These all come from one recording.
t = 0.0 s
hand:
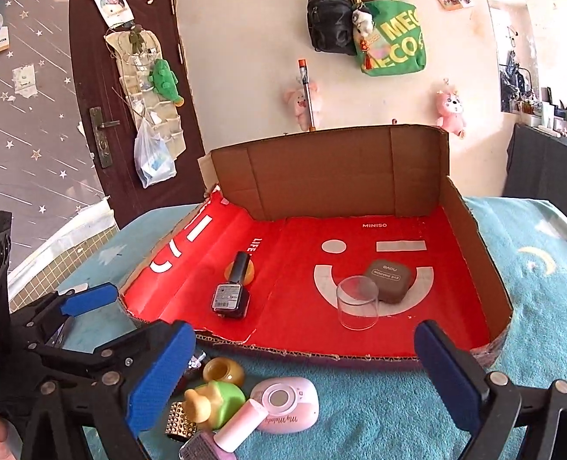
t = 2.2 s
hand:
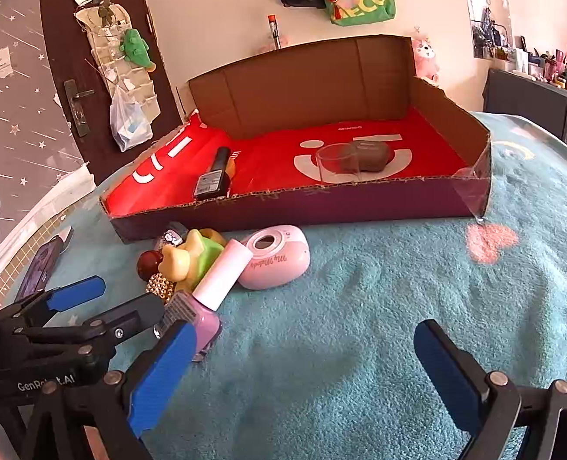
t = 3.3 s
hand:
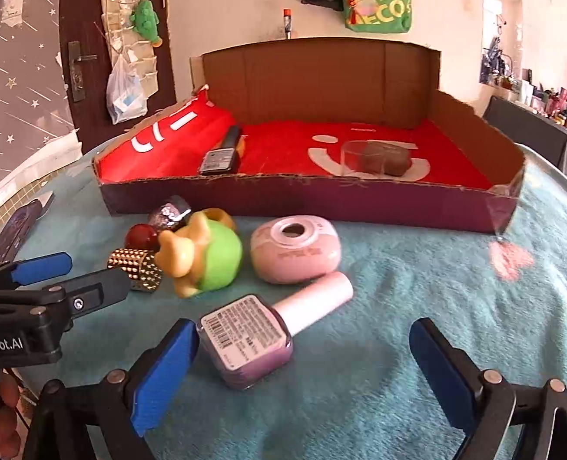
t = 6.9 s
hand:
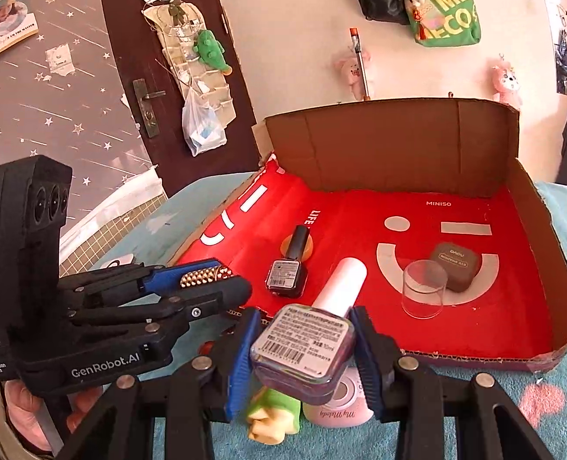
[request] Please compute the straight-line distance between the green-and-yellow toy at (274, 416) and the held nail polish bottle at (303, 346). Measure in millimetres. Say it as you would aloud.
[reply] eighty-eight millimetres
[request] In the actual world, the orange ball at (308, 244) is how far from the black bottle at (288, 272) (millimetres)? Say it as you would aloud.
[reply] forty-eight millimetres
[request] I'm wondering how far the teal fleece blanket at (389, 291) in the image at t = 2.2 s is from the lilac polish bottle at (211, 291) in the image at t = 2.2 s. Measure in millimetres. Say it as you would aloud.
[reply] one hundred three millimetres
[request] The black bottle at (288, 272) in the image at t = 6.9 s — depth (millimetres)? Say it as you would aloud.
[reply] two hundred fifty-one millimetres
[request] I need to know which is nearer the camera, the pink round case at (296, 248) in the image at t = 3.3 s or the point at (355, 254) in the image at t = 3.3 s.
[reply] the pink round case at (296, 248) in the image at t = 3.3 s
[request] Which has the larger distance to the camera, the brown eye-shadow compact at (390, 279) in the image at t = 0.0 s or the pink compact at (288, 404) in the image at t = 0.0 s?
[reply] the brown eye-shadow compact
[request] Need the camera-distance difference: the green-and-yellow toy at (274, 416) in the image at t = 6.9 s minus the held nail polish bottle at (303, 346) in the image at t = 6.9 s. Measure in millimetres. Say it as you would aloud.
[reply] forty-seven millimetres
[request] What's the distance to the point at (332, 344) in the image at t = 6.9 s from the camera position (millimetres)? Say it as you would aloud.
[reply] eighty-nine millimetres
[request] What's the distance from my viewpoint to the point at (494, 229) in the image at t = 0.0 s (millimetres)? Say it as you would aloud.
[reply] two hundred ninety-nine millimetres
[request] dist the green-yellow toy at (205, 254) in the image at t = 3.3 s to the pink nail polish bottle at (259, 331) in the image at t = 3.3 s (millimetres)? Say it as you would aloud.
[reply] forty-eight millimetres
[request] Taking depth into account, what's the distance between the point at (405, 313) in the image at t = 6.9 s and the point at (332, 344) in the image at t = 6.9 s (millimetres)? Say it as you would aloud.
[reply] one hundred forty-five millimetres
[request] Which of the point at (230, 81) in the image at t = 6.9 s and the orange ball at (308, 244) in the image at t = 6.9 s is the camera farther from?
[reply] the point at (230, 81) in the image at t = 6.9 s
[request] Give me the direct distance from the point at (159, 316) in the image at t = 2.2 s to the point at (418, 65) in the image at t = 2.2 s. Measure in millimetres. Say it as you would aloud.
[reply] one thousand four hundred thirty-two millimetres
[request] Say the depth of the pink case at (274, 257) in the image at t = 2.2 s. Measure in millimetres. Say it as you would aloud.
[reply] one hundred fifty-eight millimetres
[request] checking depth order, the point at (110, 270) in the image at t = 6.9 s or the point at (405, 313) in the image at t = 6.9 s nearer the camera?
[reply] the point at (110, 270) in the image at t = 6.9 s
